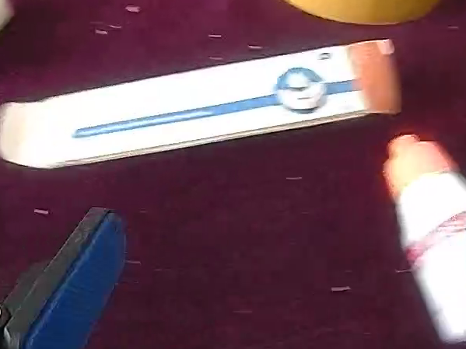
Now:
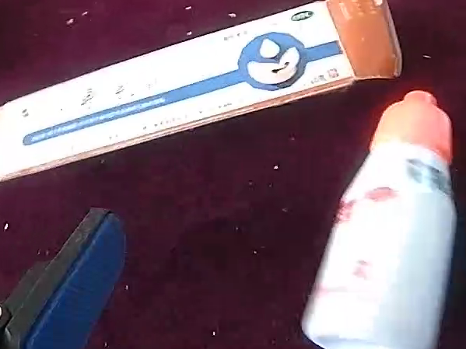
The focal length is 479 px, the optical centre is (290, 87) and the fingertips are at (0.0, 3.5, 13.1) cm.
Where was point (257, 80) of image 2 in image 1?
[287, 104]
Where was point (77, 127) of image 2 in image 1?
[128, 127]
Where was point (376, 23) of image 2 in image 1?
[383, 69]
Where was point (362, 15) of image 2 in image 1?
[372, 61]
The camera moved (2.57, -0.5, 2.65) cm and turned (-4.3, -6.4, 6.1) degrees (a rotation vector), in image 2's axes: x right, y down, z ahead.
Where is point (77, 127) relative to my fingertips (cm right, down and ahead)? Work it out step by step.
Same point in image 1: (128, 127)
Lens distortion: large, but it has little effect on this depth
With the camera's turn undone = (128, 127) rotated by (4.3, 6.4, -6.1) degrees = (189, 104)
Parallax in x = 189 - 77 = 112 px
Pixels from centre = 189 - 290 = -101 px
Depth = (focal length * move right - pixels from centre * move ahead) / parallax = (479 * 2.57 - (-101) * 2.65) / 112 = (1231.03 - (-267.65)) / 112 = 1498.68 / 112 = 13.4 cm
Right of the camera: about -6.4 cm
Down from the camera: about 1.2 cm
From the fingertips = (right, down, depth) - fingertips = (-6.4, 1.2, 13.4) - (0.0, 3.5, 13.1) = (-6.4, -2.3, 0.3) cm
Between the fingers? no
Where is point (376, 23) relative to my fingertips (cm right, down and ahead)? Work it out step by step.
Same point in image 1: (383, 69)
Lens distortion: small
With the camera's turn undone = (383, 69) rotated by (4.3, 6.4, -6.1) degrees = (436, 19)
Parallax in x = 436 - 376 = 60 px
Pixels from centre = 436 - 290 = 146 px
Depth = (focal length * move right - pixels from centre * move ahead) / parallax = (479 * 2.57 - 146 * 2.65) / 60 = (1231.03 - 386.9) / 60 = 844.13 / 60 = 14.1 cm
Right of the camera = (x - centre x) * depth / focal length = (376 - 290) * 14.1 / 479 = 2.5 cm
Down from the camera = (y - centre y) * depth / focal length = (23 - 87) * 14.1 / 479 = -1.9 cm
From the fingertips = (right, down, depth) - fingertips = (2.5, -1.9, 14.1) - (0.0, 3.5, 13.1) = (2.5, -5.4, 1.0) cm
Between the fingers? no
